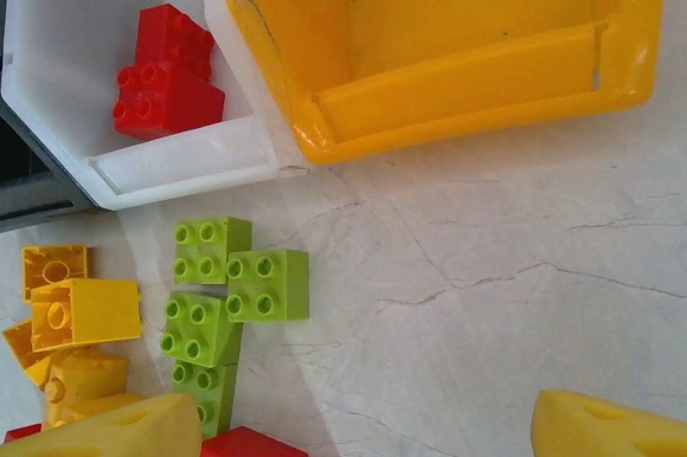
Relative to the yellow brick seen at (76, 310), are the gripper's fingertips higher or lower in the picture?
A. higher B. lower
B

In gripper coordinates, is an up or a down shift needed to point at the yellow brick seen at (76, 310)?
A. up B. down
B

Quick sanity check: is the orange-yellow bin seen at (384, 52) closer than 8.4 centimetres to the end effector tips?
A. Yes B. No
B

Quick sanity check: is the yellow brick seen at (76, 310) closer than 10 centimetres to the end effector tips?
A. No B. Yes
A

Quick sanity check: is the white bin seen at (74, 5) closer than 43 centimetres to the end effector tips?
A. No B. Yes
B

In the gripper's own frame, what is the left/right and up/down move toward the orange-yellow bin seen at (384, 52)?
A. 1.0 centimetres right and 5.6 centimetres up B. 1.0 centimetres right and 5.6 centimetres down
A

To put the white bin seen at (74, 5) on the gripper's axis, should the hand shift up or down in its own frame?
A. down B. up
B

